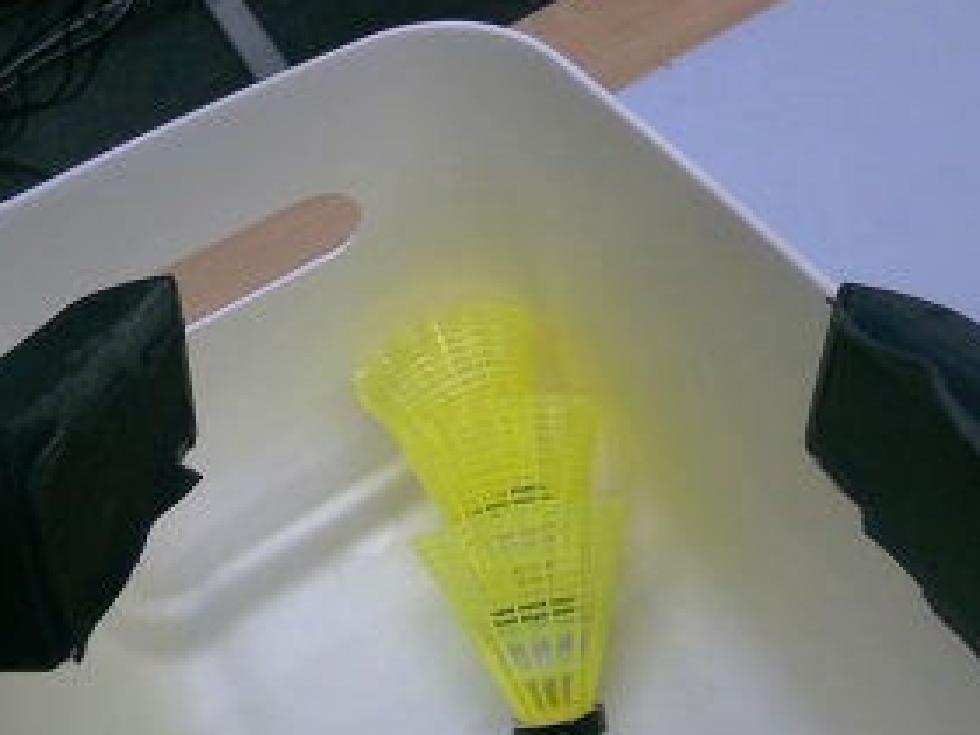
1. Set the gripper width for the yellow shuttlecock near (502,456): how wide is it? Report lengths in cm.
3.0 cm.
2. Please, the length of the yellow shuttlecock near (502,456)? Report lengths in cm.
5.7 cm.
